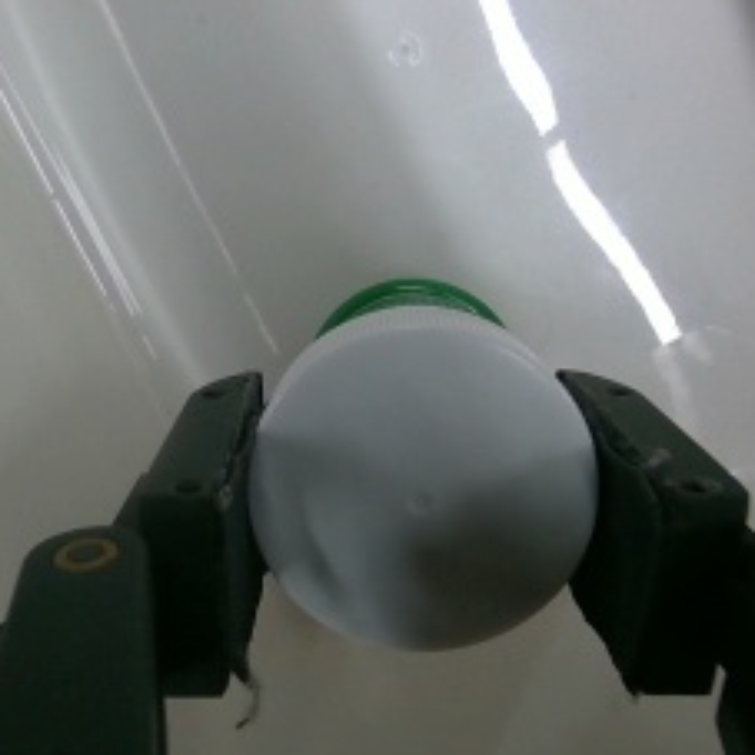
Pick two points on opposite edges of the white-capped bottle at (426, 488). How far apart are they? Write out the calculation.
Physical size ≈ 4.0 cm
Edges: (296, 364), (547, 603)
Apparent size = sqrt((547 - 296)^2 + (603 - 364)^2) = 347 px
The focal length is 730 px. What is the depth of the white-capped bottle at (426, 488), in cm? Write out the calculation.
Depth = focal length * physical size / apparent size = 730 * 4.0 / 347 = 8.4 cm
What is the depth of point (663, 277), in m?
0.139
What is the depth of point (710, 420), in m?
0.145
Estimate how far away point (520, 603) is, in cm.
8.4
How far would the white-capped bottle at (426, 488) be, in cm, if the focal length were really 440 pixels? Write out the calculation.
Depth = focal length * physical size / apparent size = 440 * 4.0 / 347 = 5.1 cm
